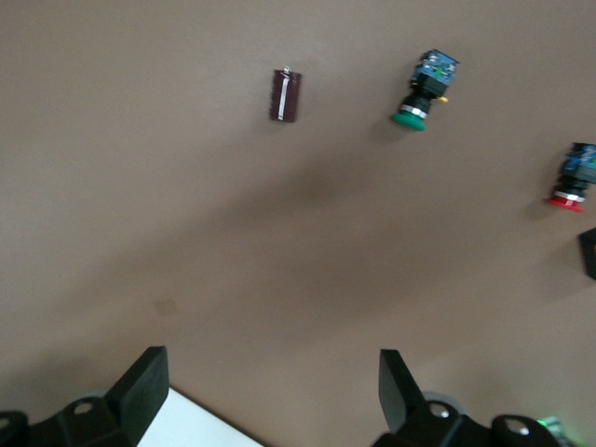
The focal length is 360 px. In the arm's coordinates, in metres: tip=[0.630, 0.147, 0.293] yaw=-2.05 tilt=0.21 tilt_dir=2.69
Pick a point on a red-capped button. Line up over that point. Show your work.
Red-capped button: pixel (570, 177)
Spot straight below the gripper: (287, 197)
Error right in the picture ≈ 0.342 m
Error up in the picture ≈ 0.022 m
Picture right, in the arm's axes = (cos(yaw), sin(yaw)) = (cos(-2.05), sin(-2.05)) = (-0.461, -0.887)
Picture up, in the arm's axes = (-sin(yaw), cos(yaw)) = (0.887, -0.461)
Move = error right × picture right + error up × picture up = 0.342 × (-0.461, -0.887) + 0.022 × (0.887, -0.461) = (-0.138, -0.313) m
Goal = tip + move = (0.630, 0.147) + (-0.138, -0.313) = (0.492, -0.166) m
Length of the move = √((-0.138)² + (-0.313)²) = 0.342 m
Lined up to begin with (within 0.02 m)? 0.342 ≥ 0.02, so no
